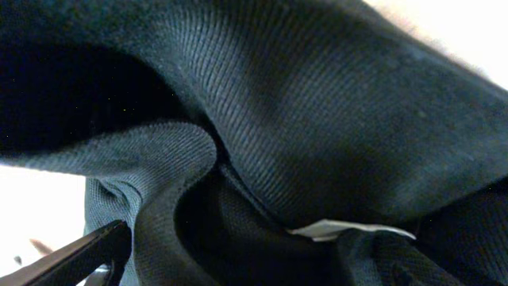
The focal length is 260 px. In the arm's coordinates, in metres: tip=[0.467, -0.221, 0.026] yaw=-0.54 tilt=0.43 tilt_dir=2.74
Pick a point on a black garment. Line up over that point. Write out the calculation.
Black garment: at (252, 117)
Going straight down, the gripper lands at: (263, 215)
Gap right in the image ≈ -0.006 m
Gap up in the image ≈ 0.041 m
Image right, in the arm's axes = (cos(yaw), sin(yaw)) = (cos(-0.54), sin(-0.54)) = (0.858, -0.514)
Image up, in the arm's axes = (-sin(yaw), cos(yaw)) = (0.514, 0.858)
Move = gap right · image right + gap up · image up = -0.006 · (0.858, -0.514) + 0.041 · (0.514, 0.858) = (0.016, 0.038) m
Goal = tip + move = (0.467, -0.221) + (0.016, 0.038) = (0.483, -0.183) m
Distance to move = √(0.016² + 0.038²) = 0.041 m
Lined up before moving (within 0.02 m)? 0.041 ≥ 0.02, so no
